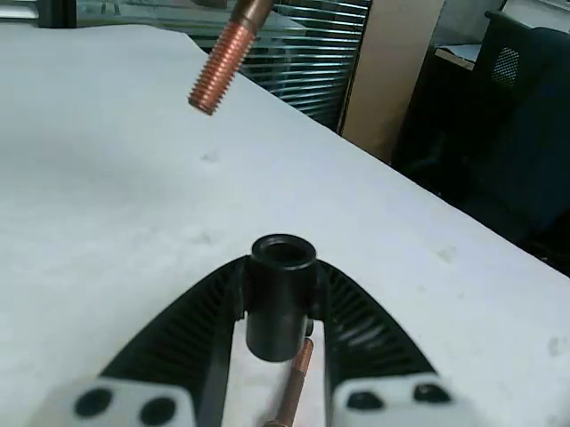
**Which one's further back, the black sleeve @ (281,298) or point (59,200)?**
Point (59,200)

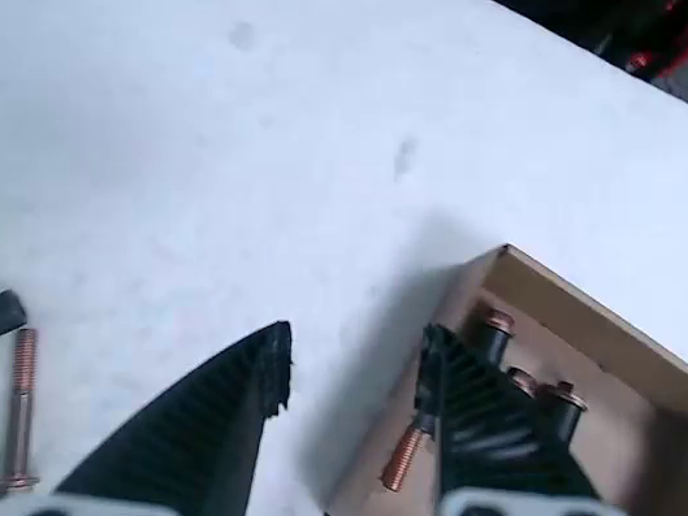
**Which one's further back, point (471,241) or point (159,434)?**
Point (471,241)

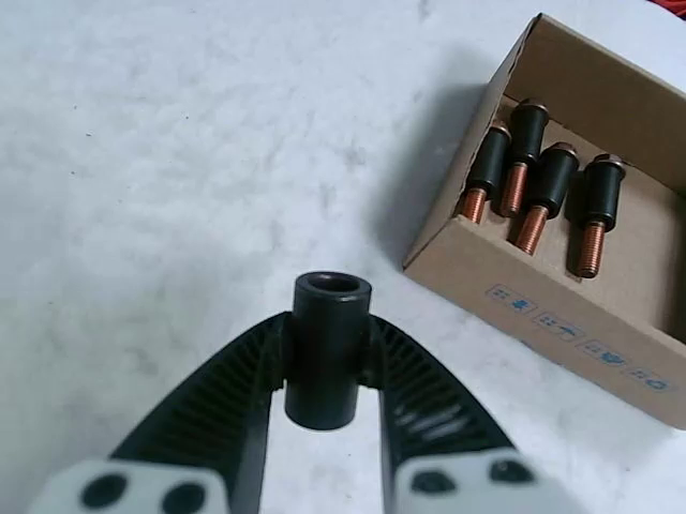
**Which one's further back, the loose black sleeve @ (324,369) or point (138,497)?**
The loose black sleeve @ (324,369)

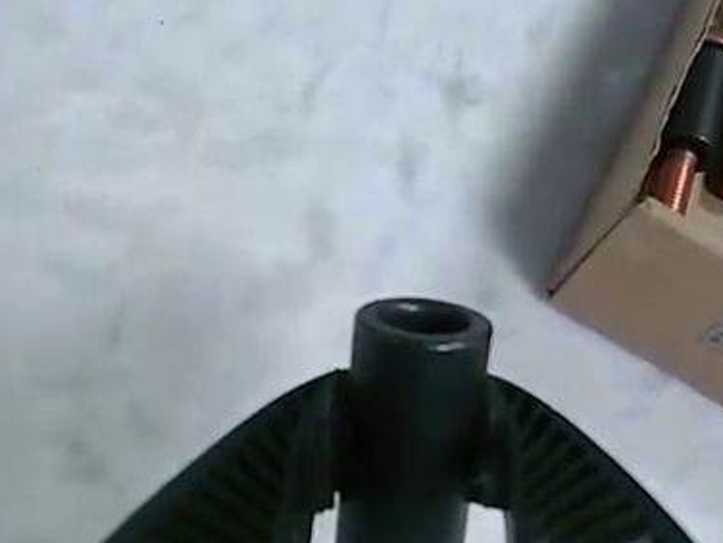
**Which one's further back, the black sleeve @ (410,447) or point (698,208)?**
Point (698,208)

